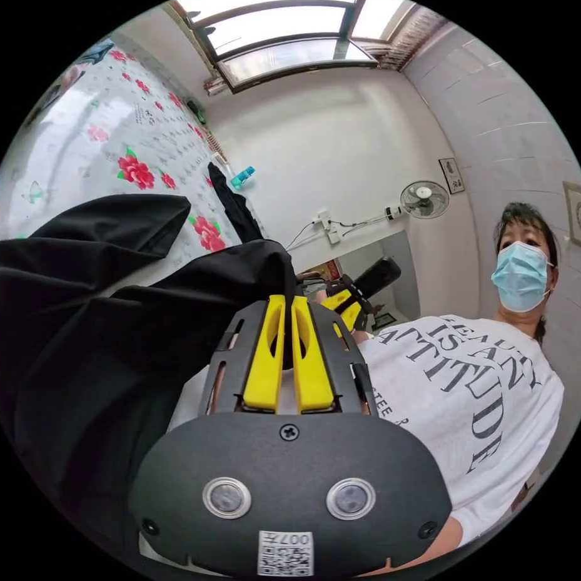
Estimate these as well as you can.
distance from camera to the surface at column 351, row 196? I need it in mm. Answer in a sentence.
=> In this image, the depth of the surface at column 351, row 196 is roughly 1669 mm.
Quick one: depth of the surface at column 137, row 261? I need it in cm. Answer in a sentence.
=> Looking through the camera, the surface at column 137, row 261 is about 27.5 cm away.
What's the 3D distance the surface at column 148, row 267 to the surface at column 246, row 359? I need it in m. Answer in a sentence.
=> The actual distance between the surface at column 148, row 267 and the surface at column 246, row 359 is close to 0.419 m.
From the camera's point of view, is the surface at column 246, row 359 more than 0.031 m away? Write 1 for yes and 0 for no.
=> 1
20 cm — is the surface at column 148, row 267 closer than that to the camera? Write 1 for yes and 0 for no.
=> 0
